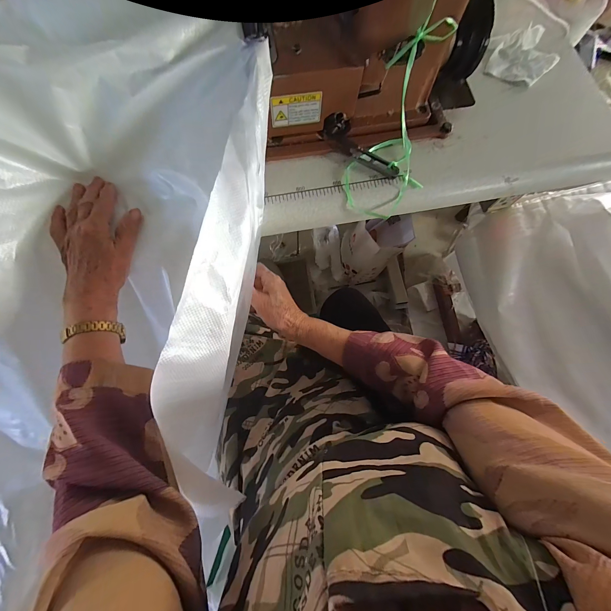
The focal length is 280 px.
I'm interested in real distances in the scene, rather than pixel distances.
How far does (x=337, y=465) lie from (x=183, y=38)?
467 mm

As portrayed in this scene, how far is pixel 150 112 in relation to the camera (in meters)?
0.318

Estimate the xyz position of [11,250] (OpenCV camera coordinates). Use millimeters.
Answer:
(-330, -61, 309)

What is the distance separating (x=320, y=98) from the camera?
0.334 metres

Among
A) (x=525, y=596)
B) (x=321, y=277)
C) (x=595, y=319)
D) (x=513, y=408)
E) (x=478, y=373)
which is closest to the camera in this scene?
(x=525, y=596)

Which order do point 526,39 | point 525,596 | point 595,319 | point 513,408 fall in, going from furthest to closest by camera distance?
point 595,319, point 526,39, point 513,408, point 525,596

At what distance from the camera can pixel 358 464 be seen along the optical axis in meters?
0.229

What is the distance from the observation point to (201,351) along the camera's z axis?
0.968 ft

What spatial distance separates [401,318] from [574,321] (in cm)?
56.5

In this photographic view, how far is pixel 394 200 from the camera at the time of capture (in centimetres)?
38.3

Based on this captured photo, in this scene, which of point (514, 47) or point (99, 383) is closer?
point (99, 383)

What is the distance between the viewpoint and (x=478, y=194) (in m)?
0.400

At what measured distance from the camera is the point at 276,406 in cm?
46.6

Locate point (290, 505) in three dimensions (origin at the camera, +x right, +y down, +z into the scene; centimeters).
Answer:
(-1.2, 15.7, 21.7)

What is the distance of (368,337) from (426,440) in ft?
0.465

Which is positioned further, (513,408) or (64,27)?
(64,27)

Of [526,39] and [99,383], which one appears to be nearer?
[99,383]

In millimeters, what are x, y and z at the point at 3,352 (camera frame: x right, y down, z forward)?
(-377, 59, 345)

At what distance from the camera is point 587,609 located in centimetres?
12.3

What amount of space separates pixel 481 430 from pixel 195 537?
0.282 m

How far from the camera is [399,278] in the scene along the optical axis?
40.51 inches

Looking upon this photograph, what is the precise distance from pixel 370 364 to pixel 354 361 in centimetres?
2.2

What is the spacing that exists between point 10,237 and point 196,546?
1.253ft
